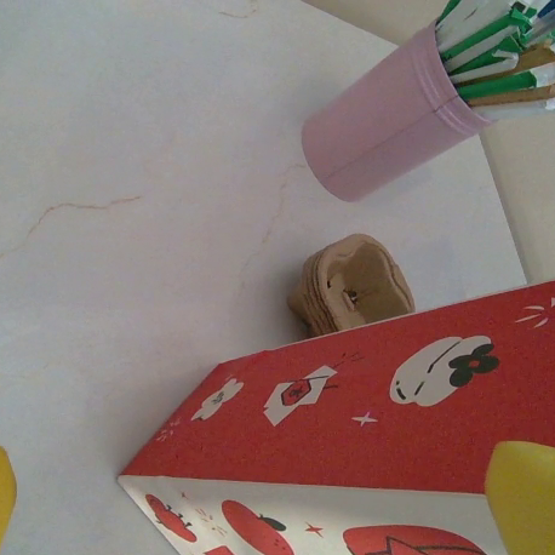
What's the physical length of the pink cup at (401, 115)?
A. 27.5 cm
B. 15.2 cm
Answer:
B. 15.2 cm
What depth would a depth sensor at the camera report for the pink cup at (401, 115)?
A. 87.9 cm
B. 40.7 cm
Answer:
B. 40.7 cm
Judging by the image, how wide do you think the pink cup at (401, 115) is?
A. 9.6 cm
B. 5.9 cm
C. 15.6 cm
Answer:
A. 9.6 cm
